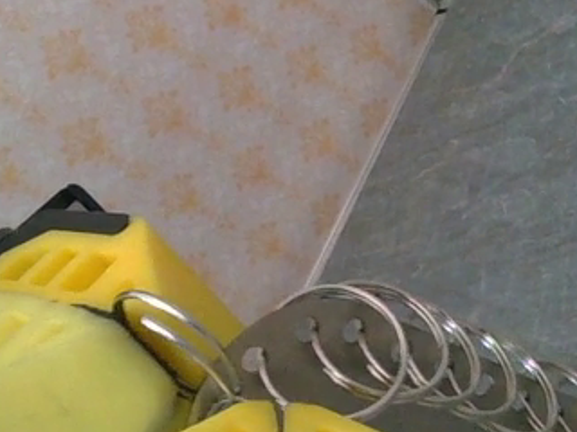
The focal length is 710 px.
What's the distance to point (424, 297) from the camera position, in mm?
629

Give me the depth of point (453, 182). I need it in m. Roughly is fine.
0.67

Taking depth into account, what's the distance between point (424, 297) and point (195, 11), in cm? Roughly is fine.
41

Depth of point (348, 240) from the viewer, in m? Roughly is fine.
0.77

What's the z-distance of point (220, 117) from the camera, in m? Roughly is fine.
0.81

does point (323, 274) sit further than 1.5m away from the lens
No

